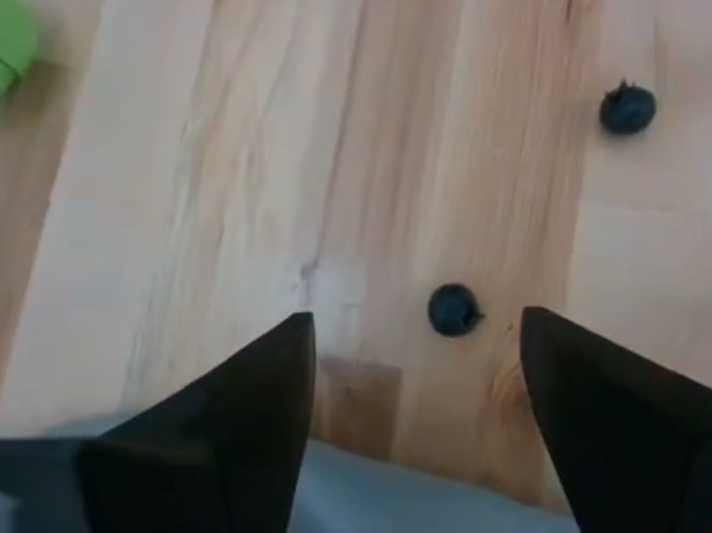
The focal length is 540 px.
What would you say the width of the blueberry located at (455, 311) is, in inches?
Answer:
Approximately 0.6 in.
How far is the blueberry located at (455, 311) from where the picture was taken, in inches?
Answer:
Approximately 6.1 in.
